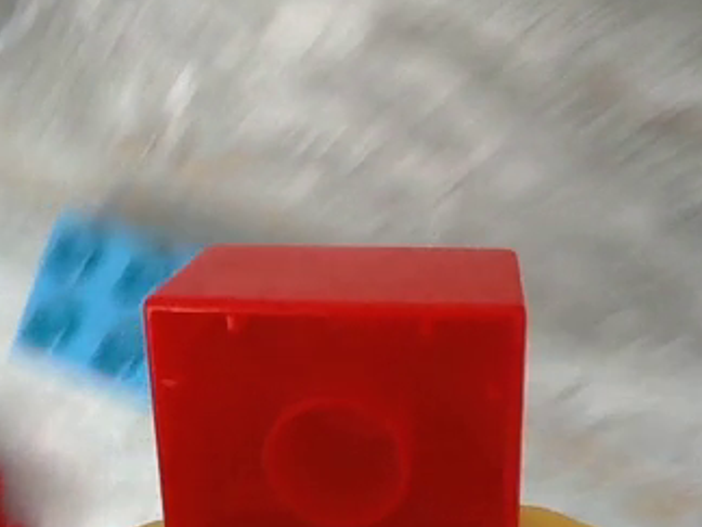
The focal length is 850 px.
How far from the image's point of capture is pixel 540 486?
7.14 inches

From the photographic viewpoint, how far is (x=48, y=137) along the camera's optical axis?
19.9 centimetres

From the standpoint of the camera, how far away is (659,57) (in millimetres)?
179

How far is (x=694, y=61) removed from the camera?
0.584ft

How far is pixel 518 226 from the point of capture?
18.3 centimetres

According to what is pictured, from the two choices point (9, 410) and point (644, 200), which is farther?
point (9, 410)

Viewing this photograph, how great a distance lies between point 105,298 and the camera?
17.6 cm

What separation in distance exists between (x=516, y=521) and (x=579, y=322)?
116 mm

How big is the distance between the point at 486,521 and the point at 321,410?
16mm

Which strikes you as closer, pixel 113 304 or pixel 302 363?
pixel 302 363

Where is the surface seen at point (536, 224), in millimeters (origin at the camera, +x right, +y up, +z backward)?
(40, 8, -182)

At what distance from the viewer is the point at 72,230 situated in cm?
17.8

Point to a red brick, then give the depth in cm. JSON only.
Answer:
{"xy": [339, 480], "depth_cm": 7.1}

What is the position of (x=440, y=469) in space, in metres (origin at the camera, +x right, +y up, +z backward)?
(0.007, -0.017, -0.069)

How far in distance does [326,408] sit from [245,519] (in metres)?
0.012

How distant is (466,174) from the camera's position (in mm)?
184

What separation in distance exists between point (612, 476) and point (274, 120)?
0.106 meters
